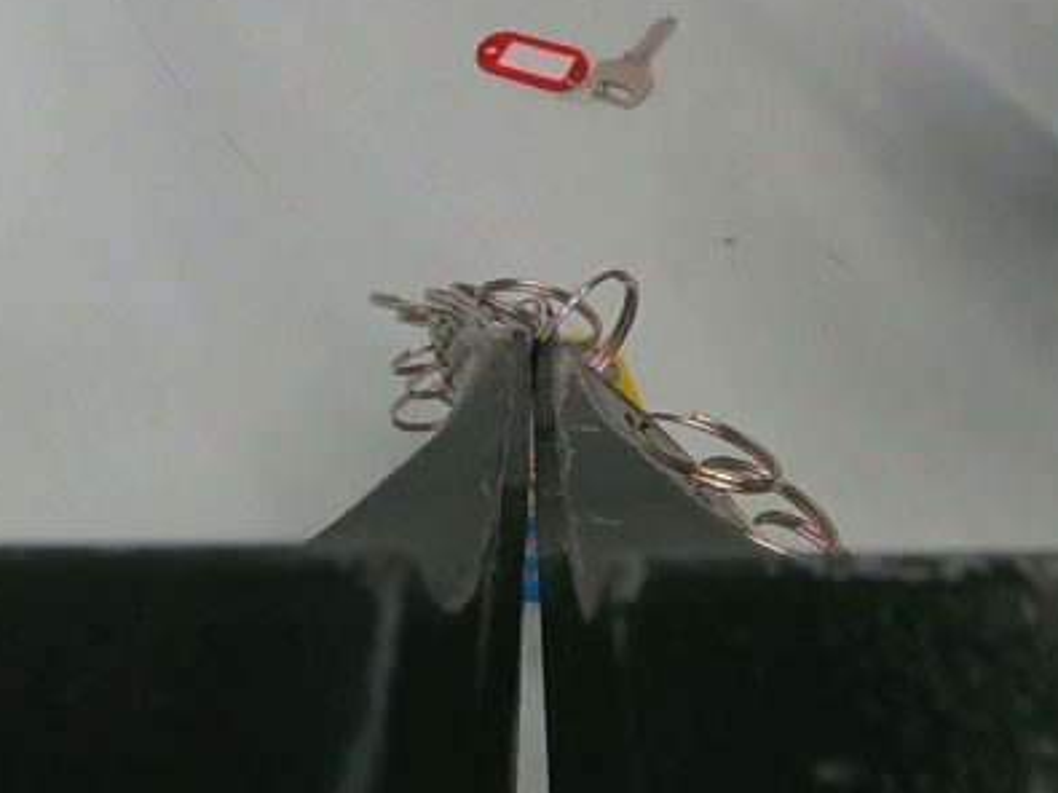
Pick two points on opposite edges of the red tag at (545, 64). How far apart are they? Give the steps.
Real span ≈ 4.9 cm
Opposite edges: (478, 48), (587, 75)
Apparent span = sqrt((587 - 478)^2 + (75 - 48)^2) = 112 px
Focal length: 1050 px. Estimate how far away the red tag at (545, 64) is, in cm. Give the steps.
Distance = focal length * real span / apparent span = 1050 * 4.9 / 112 = 45.9 cm
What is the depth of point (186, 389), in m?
0.35
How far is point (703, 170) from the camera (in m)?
0.39
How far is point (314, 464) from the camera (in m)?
0.33
